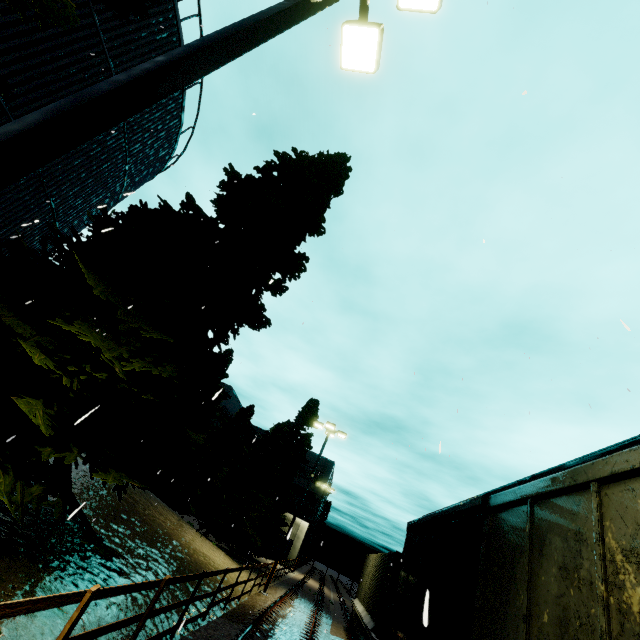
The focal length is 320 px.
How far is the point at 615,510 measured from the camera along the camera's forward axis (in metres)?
3.17

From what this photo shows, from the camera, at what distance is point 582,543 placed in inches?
135

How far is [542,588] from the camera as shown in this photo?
3797mm

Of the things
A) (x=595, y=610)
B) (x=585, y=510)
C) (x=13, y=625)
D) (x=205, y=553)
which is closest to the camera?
(x=595, y=610)

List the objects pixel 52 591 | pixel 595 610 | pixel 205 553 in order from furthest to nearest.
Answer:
pixel 205 553, pixel 52 591, pixel 595 610

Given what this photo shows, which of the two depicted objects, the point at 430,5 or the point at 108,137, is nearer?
the point at 430,5

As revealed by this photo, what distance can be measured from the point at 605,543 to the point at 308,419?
98.1 ft

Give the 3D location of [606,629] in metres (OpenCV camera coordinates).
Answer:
(2.51, 2.71, 2.80)

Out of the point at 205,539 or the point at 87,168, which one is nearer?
the point at 87,168

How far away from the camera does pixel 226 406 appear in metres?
45.3

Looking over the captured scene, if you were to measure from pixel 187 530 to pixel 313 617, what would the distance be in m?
8.88

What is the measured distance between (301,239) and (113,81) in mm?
11451

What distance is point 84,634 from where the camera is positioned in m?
4.57

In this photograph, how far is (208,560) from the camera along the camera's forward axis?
1580cm

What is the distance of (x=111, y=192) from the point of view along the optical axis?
12.1m

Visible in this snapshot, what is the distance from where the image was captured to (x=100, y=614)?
19.9 ft

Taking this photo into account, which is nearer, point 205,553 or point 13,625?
point 13,625

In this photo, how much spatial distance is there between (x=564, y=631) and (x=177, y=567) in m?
12.5

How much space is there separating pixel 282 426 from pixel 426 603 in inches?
1239

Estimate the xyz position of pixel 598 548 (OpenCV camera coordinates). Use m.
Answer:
(2.75, 2.25, 3.16)

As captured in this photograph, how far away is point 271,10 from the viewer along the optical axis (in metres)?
3.23

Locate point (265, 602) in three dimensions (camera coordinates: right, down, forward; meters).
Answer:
(-2.68, 13.89, 15.73)

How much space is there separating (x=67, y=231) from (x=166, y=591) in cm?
1207
